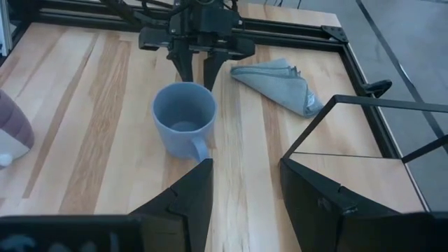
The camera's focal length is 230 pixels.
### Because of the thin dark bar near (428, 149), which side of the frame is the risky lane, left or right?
right

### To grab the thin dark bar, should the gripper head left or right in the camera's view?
right

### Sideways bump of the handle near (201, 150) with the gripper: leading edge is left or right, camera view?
left

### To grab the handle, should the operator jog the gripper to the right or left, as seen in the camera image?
left

